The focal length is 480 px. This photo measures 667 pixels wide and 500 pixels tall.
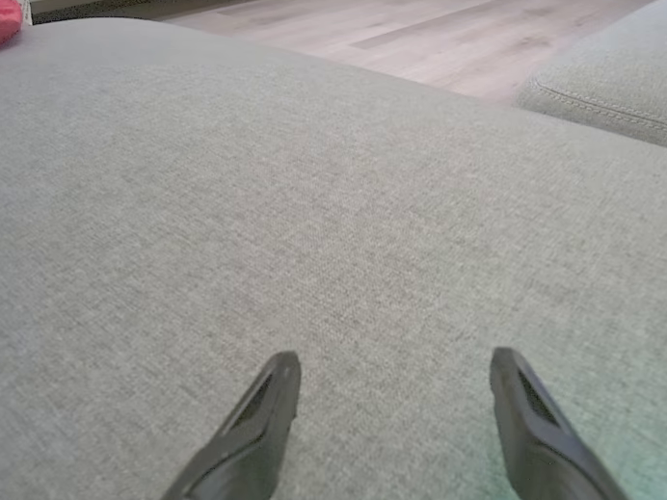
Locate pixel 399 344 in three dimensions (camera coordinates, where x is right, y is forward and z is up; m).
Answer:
(0.017, 0.122, -0.025)

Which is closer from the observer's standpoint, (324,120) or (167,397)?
(167,397)

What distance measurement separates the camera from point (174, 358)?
12.5 centimetres

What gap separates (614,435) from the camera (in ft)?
0.31

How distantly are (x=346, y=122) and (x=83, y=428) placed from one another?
7.08 inches

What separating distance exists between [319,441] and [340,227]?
82 mm

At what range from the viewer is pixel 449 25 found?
77.99 inches

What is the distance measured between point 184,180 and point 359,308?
10.2 cm

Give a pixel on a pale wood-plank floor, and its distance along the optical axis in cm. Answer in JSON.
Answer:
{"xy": [443, 17], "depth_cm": 208.1}

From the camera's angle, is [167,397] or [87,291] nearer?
[167,397]

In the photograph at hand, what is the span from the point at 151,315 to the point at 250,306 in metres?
0.03

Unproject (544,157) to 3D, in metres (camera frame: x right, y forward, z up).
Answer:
(0.094, 0.212, 0.042)

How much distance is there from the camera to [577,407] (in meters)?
0.10

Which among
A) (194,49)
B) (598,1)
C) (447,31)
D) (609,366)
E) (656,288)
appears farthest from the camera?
(598,1)

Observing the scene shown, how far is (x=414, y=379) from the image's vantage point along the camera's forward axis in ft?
0.37

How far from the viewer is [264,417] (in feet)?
0.28

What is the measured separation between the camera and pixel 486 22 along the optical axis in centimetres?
202.2

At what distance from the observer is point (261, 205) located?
181mm
